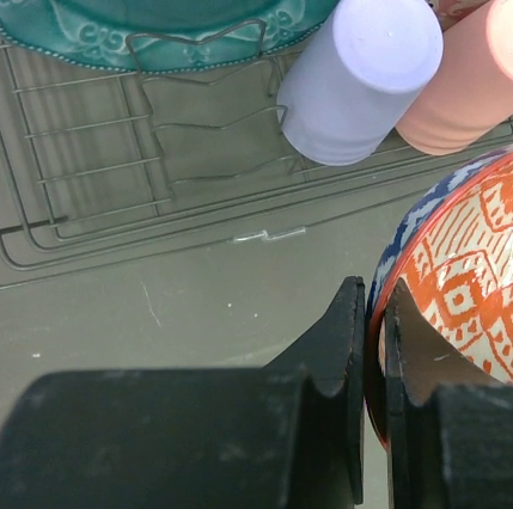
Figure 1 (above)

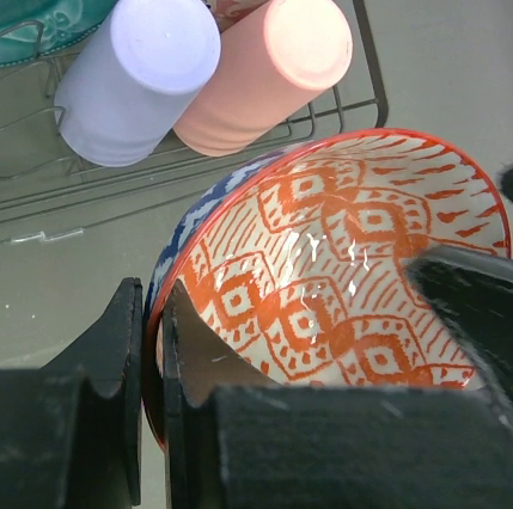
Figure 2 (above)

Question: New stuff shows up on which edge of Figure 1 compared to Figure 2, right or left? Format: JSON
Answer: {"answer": "left"}

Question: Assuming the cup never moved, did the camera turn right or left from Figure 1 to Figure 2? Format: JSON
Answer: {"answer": "right"}

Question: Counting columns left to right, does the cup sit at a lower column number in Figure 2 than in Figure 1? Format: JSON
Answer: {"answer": "yes"}

